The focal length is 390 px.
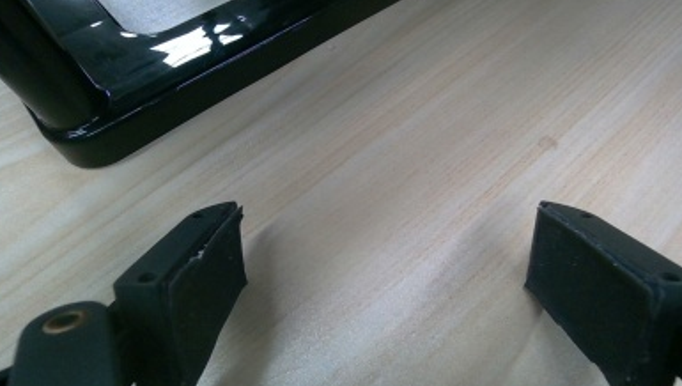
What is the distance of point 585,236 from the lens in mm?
69

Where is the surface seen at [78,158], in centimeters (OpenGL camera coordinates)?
(-7.9, 1.0, -11.7)

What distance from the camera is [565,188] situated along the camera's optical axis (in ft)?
0.380

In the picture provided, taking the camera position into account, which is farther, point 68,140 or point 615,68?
point 615,68

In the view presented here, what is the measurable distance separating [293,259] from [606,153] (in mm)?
105

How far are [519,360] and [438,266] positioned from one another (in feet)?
0.098

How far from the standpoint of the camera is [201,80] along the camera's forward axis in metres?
0.124

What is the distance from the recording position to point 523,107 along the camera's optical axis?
0.433 ft

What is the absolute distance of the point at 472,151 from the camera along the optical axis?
123mm

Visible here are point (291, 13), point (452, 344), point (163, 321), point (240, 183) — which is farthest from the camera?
point (291, 13)

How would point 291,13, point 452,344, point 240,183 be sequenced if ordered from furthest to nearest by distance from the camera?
point 291,13, point 240,183, point 452,344

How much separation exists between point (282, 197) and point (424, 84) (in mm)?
66

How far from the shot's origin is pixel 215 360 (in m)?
0.093

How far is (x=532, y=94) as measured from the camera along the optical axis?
13.5 cm

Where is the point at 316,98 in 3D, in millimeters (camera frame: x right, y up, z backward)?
(-9, 33, -134)

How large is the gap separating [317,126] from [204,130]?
37 mm

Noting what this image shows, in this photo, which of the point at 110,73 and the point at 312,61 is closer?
the point at 110,73

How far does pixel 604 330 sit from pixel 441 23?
0.127 meters

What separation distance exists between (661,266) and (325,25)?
12.6 centimetres

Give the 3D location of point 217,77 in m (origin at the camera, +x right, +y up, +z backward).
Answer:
(-0.040, 0.038, -0.127)

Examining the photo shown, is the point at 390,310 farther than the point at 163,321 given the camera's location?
Yes

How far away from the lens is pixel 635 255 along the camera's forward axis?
0.062 metres

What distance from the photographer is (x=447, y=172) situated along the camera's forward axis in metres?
0.119
